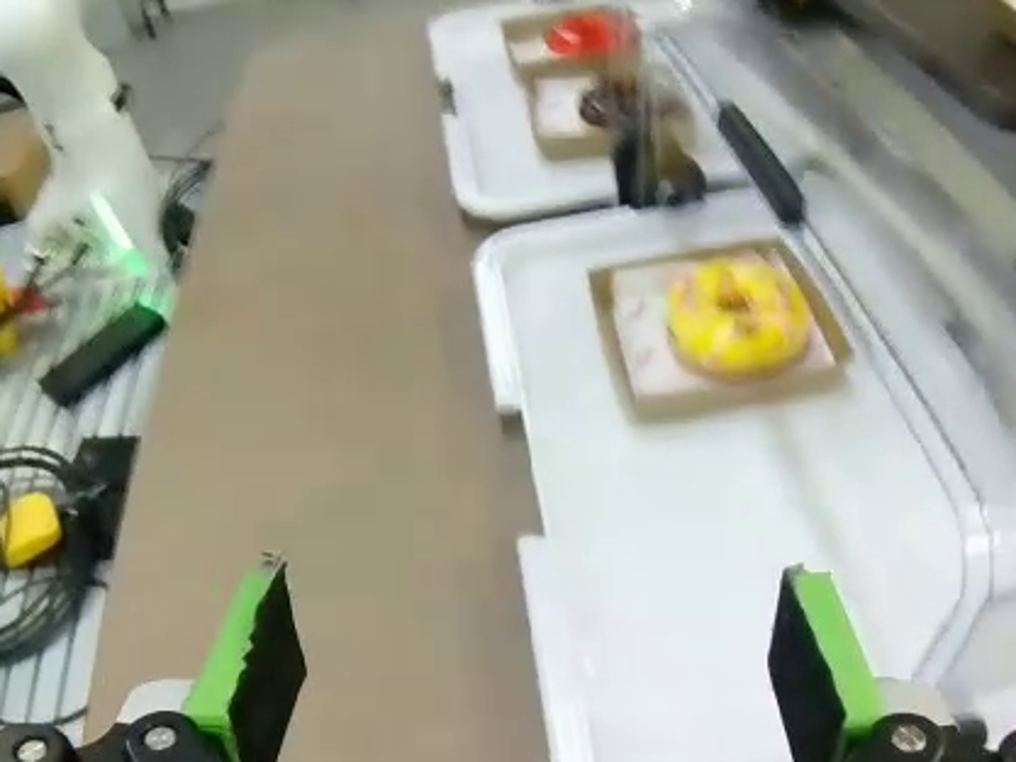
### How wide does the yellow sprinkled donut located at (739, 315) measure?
~9.0 cm

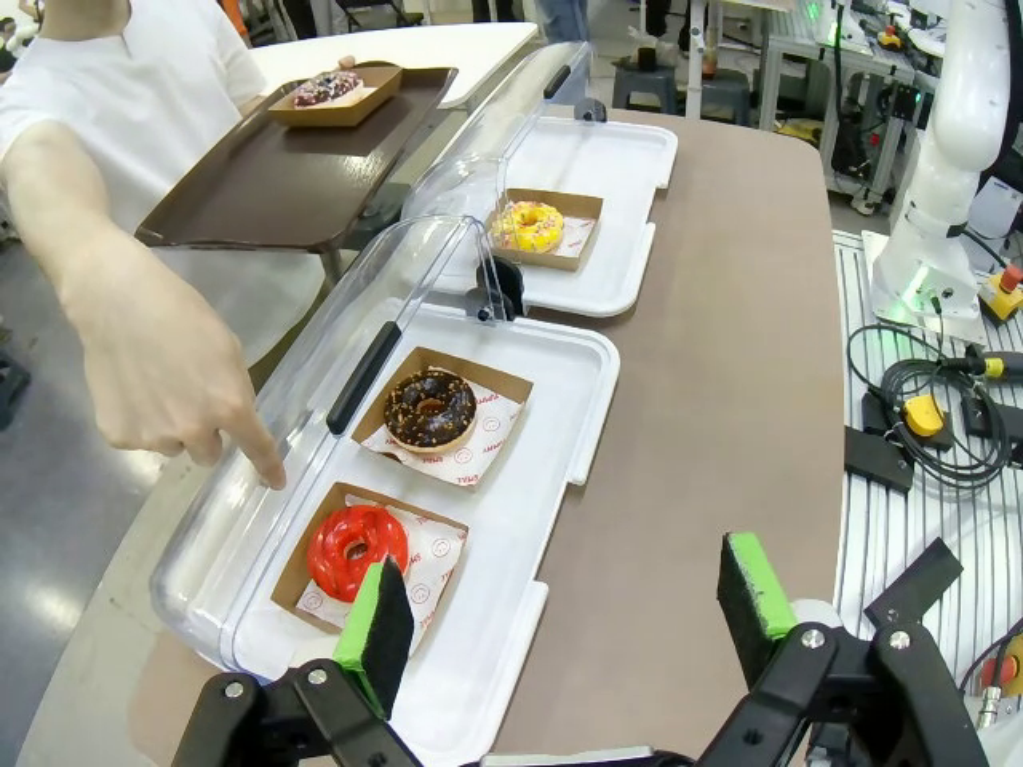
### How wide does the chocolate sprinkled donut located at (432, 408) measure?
~8.9 cm

